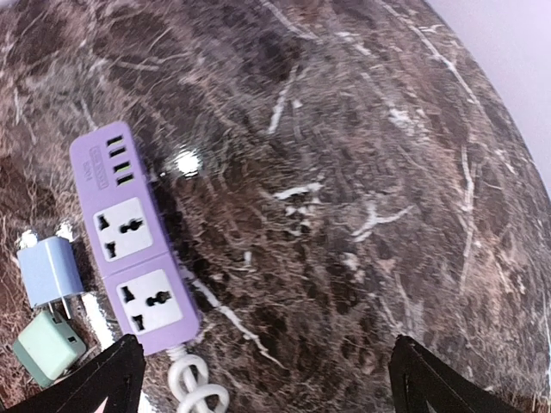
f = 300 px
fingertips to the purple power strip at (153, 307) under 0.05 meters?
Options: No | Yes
No

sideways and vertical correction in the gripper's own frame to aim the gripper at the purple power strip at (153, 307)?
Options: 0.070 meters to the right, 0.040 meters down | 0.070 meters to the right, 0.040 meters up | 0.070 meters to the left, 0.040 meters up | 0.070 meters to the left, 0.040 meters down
0.070 meters to the left, 0.040 meters down

